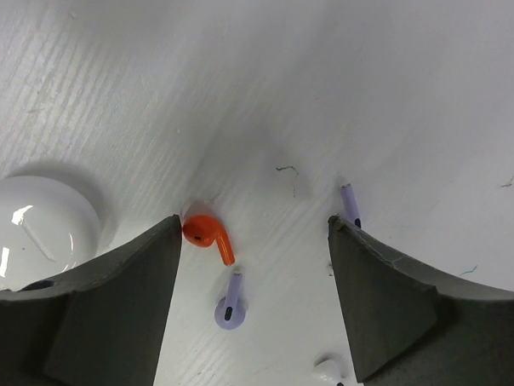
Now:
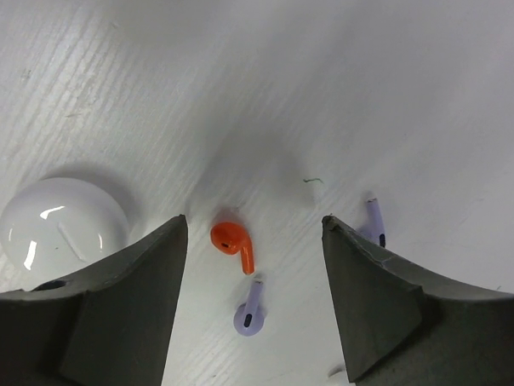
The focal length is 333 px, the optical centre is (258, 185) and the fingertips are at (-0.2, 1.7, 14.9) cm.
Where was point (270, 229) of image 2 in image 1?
[246, 220]
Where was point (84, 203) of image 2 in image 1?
[52, 201]
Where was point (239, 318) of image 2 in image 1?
[219, 311]
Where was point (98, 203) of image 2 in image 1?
[67, 201]
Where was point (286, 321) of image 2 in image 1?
[268, 313]
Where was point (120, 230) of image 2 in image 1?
[91, 228]
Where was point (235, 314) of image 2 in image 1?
[215, 308]
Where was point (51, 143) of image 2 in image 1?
[13, 141]
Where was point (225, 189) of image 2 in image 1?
[198, 182]
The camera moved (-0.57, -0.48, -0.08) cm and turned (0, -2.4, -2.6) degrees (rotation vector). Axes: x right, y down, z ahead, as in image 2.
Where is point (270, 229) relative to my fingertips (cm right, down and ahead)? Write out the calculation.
In image 1: (246, 220)
Lens distortion: small
Without the rotation = (246, 220) rotated by (0, 2.4, 2.6) degrees = (258, 220)
Shift in x = 258 − 270 = -12 px
Pixels from centre = 258 − 258 = 0 px
Depth = (focal length × move right − pixels from centre × move ahead) / shift = (333 × (-0.57) − 0 × (-0.08)) / (-12) = (-189.81 − 0) / (-12) = -189.81 / (-12) = 15.8 cm
Right of the camera = (x − centre x) × depth / focal length = (270 − 258) × 15.8 / 333 = 0.6 cm
Down from the camera = (y − centre y) × depth / focal length = (229 − 185) × 15.8 / 333 = 2.1 cm
From the fingertips = (right, down, depth) − fingertips = (0.6, 2.1, 15.8) − (-0.2, 1.7, 14.9) = (0.8, 0.4, 0.9) cm
Between the fingers? yes
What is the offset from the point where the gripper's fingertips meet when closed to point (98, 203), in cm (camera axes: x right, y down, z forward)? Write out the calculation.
In image 1: (67, 201)
Lens distortion: small, but there's too little parallax to triangulate reliably
Depth ≈ 13.5 cm
Right of the camera = (x − centre x) × depth / focal length = (98 − 258) × 13.5 / 333 = -6.5 cm
Down from the camera = (y − centre y) × depth / focal length = (203 − 185) × 13.5 / 333 = 0.7 cm
From the fingertips = (right, down, depth) − fingertips = (-6.5, 0.7, 13.5) − (-0.2, 1.7, 14.9) = (-6.3, -1.0, -1.4) cm
Between the fingers? no
